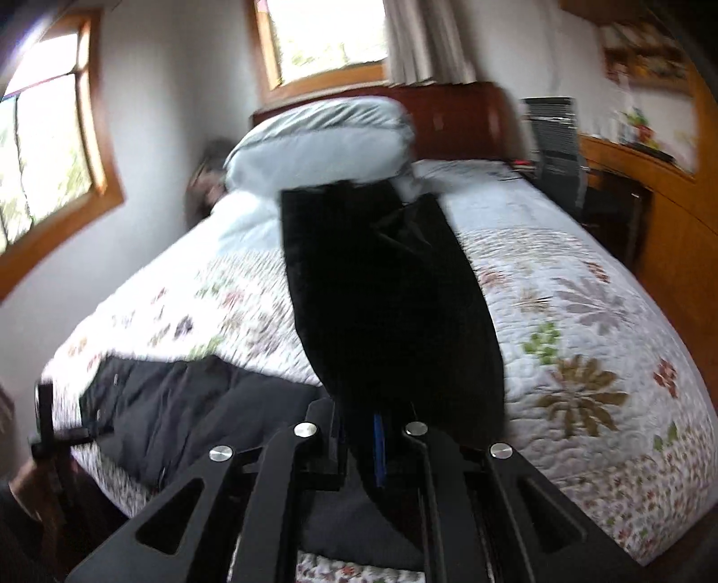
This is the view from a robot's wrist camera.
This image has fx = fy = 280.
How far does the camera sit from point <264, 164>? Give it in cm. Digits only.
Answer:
92.0
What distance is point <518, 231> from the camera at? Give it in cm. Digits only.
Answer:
65.9
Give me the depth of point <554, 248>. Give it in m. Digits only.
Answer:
0.559
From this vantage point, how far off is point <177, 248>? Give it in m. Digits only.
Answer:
1.057
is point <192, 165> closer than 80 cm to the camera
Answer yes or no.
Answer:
no
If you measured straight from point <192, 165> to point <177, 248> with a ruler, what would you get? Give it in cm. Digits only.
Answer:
140.7
